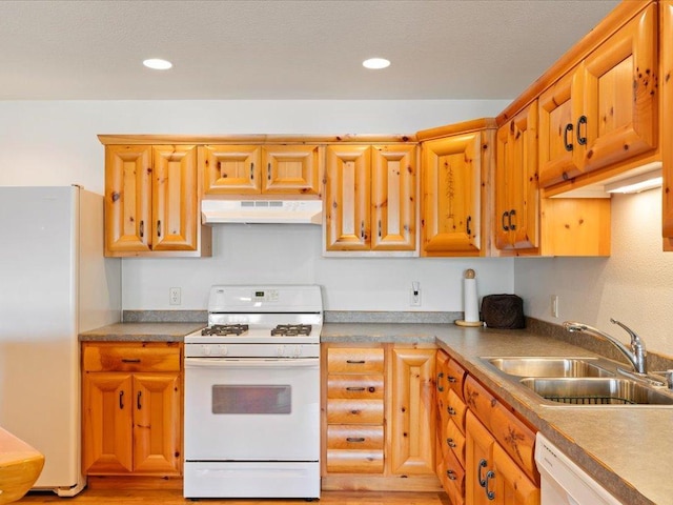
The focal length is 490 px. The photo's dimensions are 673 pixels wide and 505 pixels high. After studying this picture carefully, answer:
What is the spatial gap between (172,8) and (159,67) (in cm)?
70

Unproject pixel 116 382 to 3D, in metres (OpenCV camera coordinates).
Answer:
(-1.25, 0.74, 2.78)

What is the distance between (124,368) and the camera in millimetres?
2787

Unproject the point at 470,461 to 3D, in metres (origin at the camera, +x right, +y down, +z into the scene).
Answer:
(0.56, 0.87, 2.05)

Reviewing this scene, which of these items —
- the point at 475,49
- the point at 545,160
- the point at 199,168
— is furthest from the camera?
the point at 199,168

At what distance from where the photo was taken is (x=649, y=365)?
1894 mm

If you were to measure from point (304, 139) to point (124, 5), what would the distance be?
122 cm

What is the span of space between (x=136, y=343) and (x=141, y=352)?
63mm

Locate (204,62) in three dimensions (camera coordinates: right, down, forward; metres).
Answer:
(-0.73, -1.05, 2.70)

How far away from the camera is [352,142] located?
303cm

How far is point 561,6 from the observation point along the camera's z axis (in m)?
2.09

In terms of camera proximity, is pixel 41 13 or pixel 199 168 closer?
pixel 41 13

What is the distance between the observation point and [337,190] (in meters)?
3.04

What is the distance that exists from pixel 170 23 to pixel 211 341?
161cm

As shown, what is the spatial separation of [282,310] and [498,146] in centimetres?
165

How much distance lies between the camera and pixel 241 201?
299 cm

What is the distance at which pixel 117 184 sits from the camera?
10.1 ft

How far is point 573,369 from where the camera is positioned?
2076 millimetres

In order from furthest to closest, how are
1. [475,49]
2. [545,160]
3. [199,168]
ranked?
1. [199,168]
2. [475,49]
3. [545,160]

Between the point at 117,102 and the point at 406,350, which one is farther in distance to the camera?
the point at 117,102

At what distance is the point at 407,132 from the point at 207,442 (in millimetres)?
2289

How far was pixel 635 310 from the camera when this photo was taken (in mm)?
2033

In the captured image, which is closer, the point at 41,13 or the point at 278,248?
the point at 41,13
